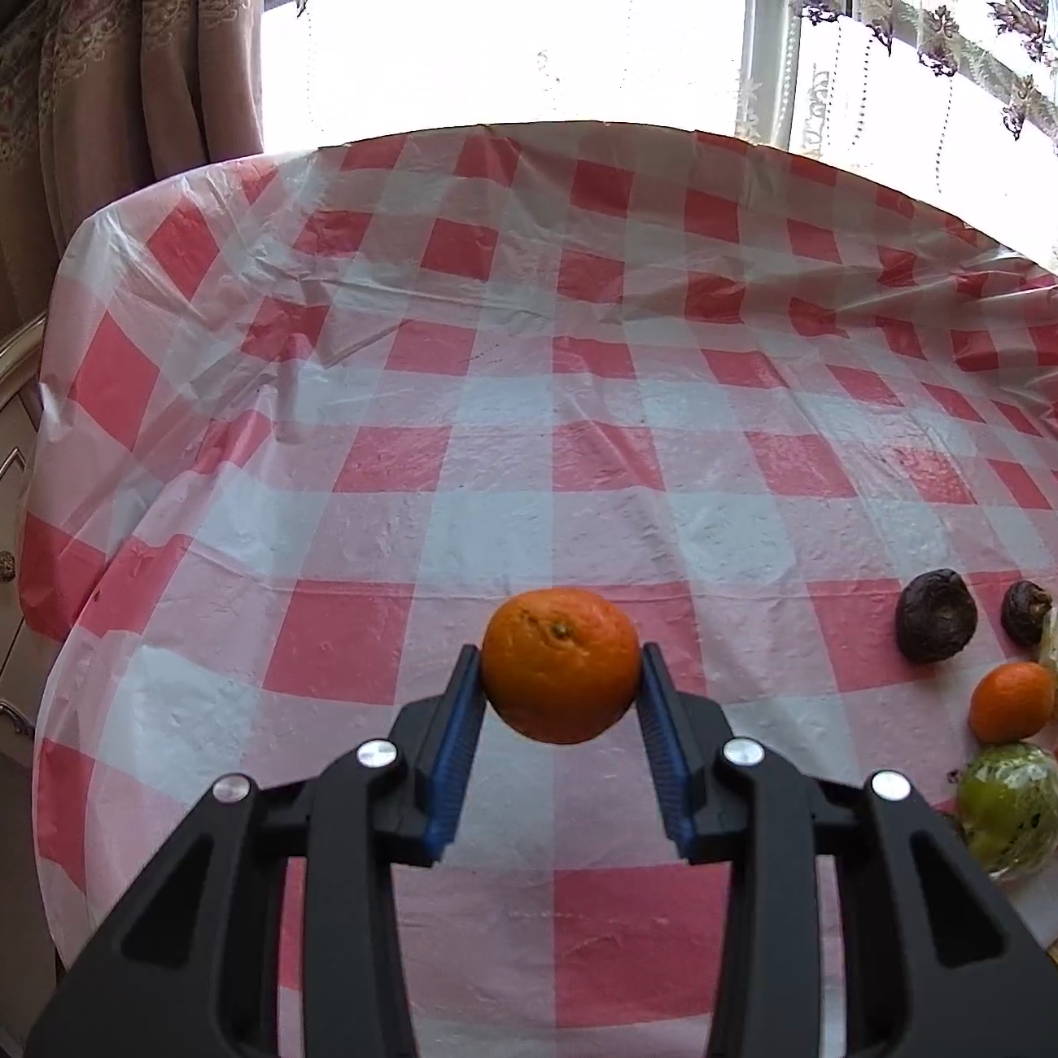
Would swinging the camera right bring the dark wrinkled fruit at [937, 608] closer to the middle of the image? Answer: Yes
Would the dark wrinkled fruit at [937, 608] need a longer hook than the orange at [562, 655] to pull it in to the camera? Answer: Yes
Pushing the dark wrinkled fruit at [937, 608] leftward: does that bring it nearer the image centre? Answer: Yes
